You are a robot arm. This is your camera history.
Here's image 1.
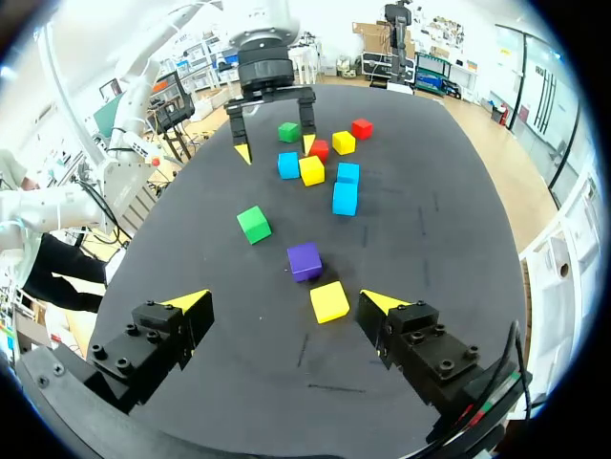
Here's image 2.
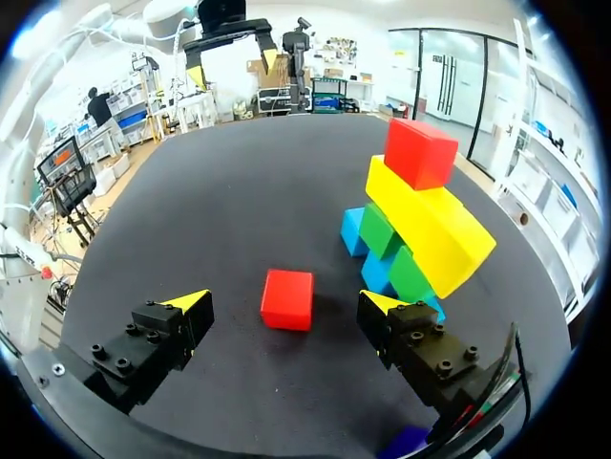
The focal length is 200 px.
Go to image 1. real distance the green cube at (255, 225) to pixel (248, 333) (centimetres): 12.3
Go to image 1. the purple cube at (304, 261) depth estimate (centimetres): 19.9
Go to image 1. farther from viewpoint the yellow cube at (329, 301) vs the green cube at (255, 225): green cube
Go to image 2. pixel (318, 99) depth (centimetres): 328.3
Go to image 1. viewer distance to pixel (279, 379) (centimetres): 15.6
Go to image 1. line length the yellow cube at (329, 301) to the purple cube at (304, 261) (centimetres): 4.8
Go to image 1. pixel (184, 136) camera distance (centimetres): 227.0
